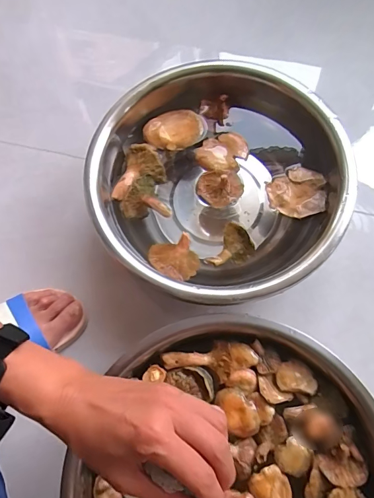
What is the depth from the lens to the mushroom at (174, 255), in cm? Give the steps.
Edge pixels: (165, 243), (184, 281)
Real size parallel to the image plane ~ 5.4 cm
Size in pixels = sqrt((184 - 165)**2 + (281 - 243)**2) = 42 px
Focal length ~ 370 px
Distance = focal length * real size / size in pixels = 370 * 5.4 / 42 = 47.6 cm
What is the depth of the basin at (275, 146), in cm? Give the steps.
Edge pixels: (84, 180), (358, 182)
Real size parallel to the image plane ~ 38.1 cm
Size in pixels = sqrt((358 - 84)**2 + (182 - 180)**2) = 274 px
Distance = focal length * real size / size in pixels = 370 * 38.1 / 274 = 51.4 cm
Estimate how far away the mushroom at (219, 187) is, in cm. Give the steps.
Edge pixels: (195, 189), (243, 189)
Real size parallel to the image plane ~ 6.4 cm
Size in pixels = 243 - 195 = 48 px
Distance = focal length * real size / size in pixels = 370 * 6.4 / 48 = 49.3 cm
